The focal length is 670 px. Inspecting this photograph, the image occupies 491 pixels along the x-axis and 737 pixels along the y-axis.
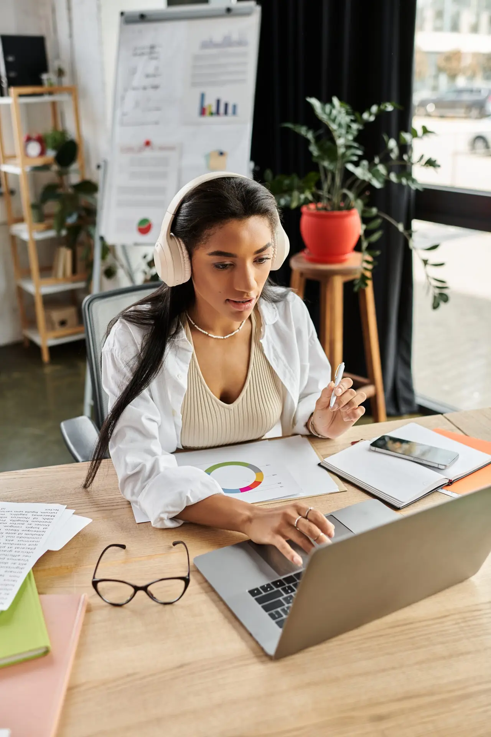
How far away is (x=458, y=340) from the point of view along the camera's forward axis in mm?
3250

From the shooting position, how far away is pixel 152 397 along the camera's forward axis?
1374 millimetres

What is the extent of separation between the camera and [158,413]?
52.4 inches

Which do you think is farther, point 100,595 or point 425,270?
point 425,270

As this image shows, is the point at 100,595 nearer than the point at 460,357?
Yes

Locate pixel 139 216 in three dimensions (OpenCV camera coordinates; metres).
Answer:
(-0.47, -0.68, 3.00)

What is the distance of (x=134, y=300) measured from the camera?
1.75m

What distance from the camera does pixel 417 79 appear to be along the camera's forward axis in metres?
2.94

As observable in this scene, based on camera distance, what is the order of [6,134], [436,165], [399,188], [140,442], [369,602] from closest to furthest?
[369,602] → [140,442] → [436,165] → [399,188] → [6,134]

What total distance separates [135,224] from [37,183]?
5.30 feet

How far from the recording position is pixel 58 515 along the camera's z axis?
1141 millimetres

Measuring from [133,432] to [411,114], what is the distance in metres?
2.08

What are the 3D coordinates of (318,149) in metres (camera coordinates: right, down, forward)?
(0.26, -0.80, 2.45)

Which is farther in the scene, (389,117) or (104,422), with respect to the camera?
(389,117)

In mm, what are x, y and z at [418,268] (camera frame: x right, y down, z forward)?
(804, -467, 3131)

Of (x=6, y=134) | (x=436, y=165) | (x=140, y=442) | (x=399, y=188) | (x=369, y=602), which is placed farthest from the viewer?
(x=6, y=134)

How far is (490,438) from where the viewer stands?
1.43 meters

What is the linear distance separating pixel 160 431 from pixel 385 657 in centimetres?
68

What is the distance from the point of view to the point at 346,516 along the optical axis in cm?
114

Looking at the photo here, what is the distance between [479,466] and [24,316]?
3.59m

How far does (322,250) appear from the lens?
2.53 metres

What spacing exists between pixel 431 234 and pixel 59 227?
2061 millimetres

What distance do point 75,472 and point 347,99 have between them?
2213 millimetres
